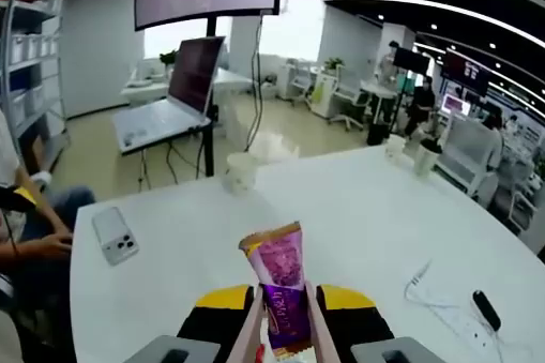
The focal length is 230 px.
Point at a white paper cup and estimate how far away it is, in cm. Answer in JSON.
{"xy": [242, 166], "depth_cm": 48.9}
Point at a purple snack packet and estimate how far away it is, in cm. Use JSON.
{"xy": [273, 252], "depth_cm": 12.7}
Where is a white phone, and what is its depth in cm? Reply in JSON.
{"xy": [114, 233], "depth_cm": 34.1}
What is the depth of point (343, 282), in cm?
36.0
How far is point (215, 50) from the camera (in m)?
0.516
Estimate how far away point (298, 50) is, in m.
4.622
